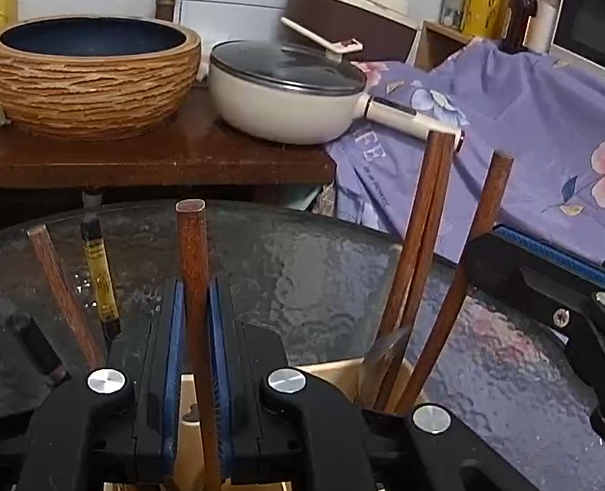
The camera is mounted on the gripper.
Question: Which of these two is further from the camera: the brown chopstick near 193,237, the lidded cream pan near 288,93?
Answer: the lidded cream pan

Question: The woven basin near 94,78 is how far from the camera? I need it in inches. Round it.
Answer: 22 inches

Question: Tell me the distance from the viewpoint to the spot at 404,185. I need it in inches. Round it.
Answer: 31 inches

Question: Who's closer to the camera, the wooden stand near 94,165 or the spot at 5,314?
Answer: the spot at 5,314

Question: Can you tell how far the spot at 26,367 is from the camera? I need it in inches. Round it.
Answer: 13 inches

